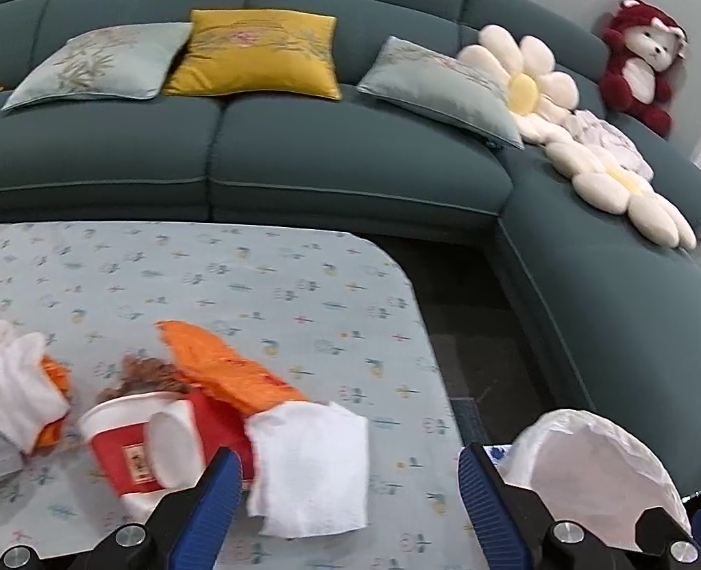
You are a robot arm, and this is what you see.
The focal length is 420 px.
[INFO] further back: the table @ column 4, row 277 or the orange wrapper @ column 223, row 373: The table
[INFO] viewer distance to the dark teal corner sofa @ column 278, row 167: 832 mm
[INFO] the point at column 543, row 341-the red plush bear @ column 641, row 64 closer to camera: The point at column 543, row 341
[INFO] more distant of the white lid @ column 173, row 448 / the point at column 373, row 478: The point at column 373, row 478
